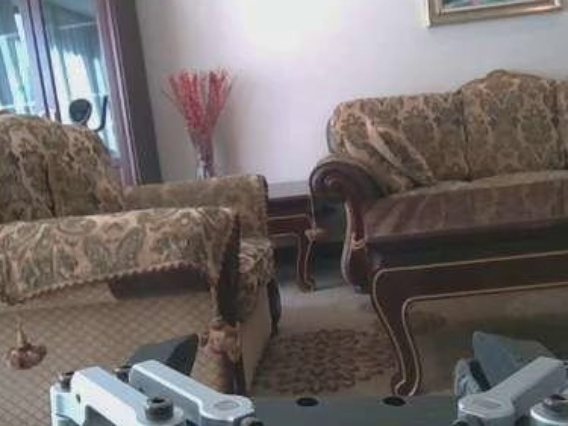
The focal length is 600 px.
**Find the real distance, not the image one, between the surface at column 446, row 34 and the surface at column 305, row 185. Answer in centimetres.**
130.9 cm.

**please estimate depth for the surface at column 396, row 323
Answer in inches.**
69.2 in.

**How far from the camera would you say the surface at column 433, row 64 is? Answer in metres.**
3.641 m.

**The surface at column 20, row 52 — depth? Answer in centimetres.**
351.6 cm.

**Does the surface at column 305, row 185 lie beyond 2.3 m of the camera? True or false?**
True.

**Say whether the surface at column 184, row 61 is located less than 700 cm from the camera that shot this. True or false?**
True.

